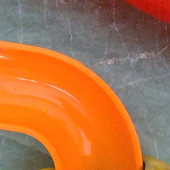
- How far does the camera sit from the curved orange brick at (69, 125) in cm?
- About 9cm
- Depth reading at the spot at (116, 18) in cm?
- About 11cm
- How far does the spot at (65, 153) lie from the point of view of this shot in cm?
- About 9cm
